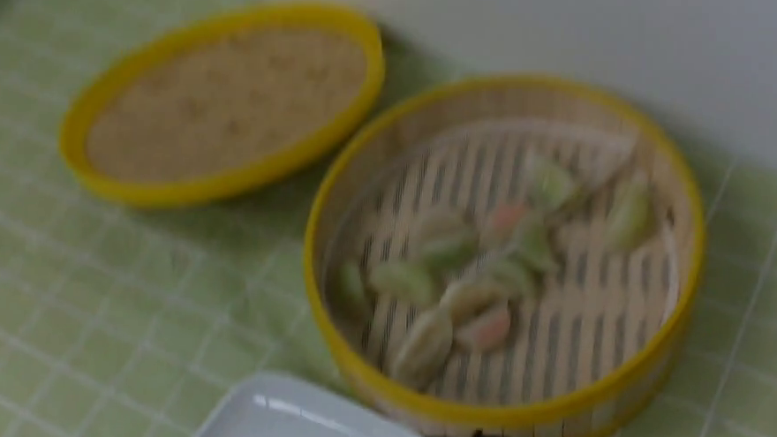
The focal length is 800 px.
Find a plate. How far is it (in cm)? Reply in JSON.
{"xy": [335, 19], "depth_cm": 70.4}
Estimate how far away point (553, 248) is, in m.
0.55
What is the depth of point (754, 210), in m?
0.59
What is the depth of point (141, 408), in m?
0.58
